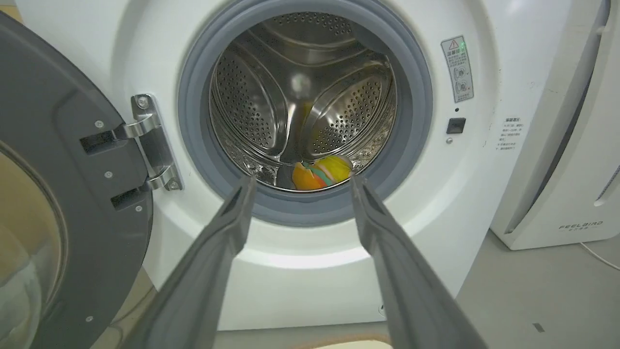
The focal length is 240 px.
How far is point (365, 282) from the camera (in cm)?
45.1
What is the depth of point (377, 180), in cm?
38.3
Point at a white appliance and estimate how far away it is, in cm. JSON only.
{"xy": [472, 49], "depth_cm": 27.6}
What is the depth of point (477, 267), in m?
0.664
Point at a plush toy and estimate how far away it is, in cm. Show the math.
Position in the image: (317, 176)
Endpoints: (292, 179), (351, 166)
Size in pixels = sqrt((351 - 292)^2 + (179 - 166)^2) = 60 px
Real size: about 15.8 cm
Distance from the camera = focal length * real size / size in pixels = 240 * 15.8 / 60 = 63.2 cm
